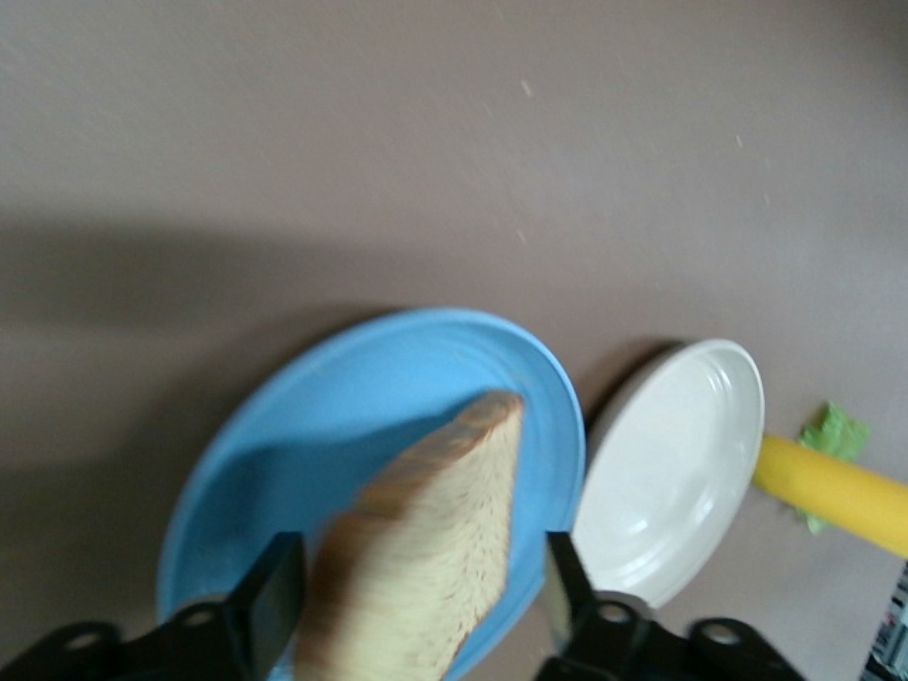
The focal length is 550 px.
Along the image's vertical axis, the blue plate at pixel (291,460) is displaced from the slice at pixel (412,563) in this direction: up.
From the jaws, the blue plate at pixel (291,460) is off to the left as seen in the photo.
